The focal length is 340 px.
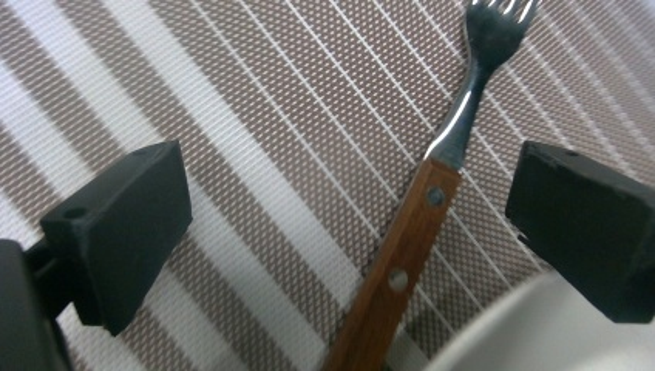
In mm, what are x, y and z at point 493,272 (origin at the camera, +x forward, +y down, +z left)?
(113, 30, -56)

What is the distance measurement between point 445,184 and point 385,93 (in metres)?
0.041

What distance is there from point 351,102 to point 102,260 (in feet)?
0.270

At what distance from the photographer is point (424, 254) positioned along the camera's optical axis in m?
0.088

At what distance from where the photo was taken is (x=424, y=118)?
0.115m

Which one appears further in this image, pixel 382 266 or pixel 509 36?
pixel 509 36

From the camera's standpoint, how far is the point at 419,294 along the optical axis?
0.359ft

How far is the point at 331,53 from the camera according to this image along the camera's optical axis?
11.2 cm

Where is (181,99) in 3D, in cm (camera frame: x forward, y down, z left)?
(10.5, -2.7, 4.6)

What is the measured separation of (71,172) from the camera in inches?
3.90

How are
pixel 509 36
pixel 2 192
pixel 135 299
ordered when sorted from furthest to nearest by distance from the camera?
pixel 509 36, pixel 2 192, pixel 135 299

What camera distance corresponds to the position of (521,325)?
0.108 meters

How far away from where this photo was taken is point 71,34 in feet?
0.336

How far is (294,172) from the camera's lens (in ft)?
0.353

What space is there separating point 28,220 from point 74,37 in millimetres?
57

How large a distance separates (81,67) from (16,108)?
0.022 metres

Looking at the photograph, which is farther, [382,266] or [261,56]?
[261,56]

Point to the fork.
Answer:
[420, 224]
